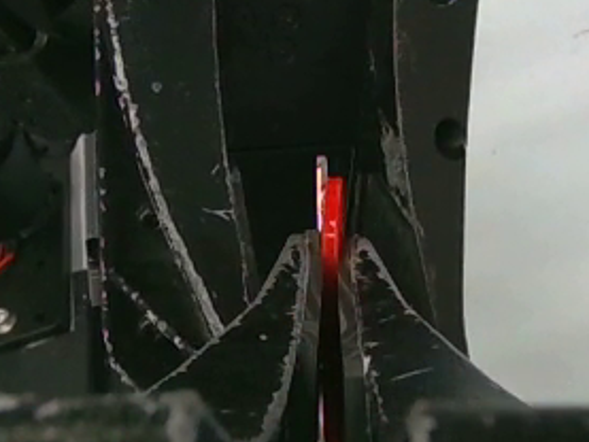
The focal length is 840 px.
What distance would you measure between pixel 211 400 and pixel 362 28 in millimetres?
122

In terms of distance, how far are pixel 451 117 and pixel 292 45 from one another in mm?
38

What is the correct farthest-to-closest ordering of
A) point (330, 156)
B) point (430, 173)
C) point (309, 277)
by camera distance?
1. point (330, 156)
2. point (430, 173)
3. point (309, 277)

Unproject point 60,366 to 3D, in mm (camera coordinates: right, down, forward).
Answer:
(-128, 80, 473)

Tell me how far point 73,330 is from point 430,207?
35.7 cm

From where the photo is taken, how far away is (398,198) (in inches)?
6.73

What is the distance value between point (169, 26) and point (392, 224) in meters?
0.061

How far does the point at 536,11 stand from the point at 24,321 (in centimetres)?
38.8

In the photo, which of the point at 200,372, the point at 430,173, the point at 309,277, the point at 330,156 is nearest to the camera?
the point at 200,372

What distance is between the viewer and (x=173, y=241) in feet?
0.510

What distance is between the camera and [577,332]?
16.29 inches

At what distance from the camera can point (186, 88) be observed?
0.515 ft

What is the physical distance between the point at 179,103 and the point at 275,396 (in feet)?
0.287

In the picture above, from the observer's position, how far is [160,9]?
0.154m

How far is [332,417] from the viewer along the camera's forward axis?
109 mm

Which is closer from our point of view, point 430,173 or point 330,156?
point 430,173

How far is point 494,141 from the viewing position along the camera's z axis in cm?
50.1

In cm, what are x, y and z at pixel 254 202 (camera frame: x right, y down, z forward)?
(-0.9, -0.4, 19.4)

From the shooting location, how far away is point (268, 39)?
0.178m

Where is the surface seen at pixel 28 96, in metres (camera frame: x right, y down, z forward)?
(-0.093, -0.044, 0.296)

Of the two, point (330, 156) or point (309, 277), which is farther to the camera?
point (330, 156)

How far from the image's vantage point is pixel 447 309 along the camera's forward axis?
166 mm
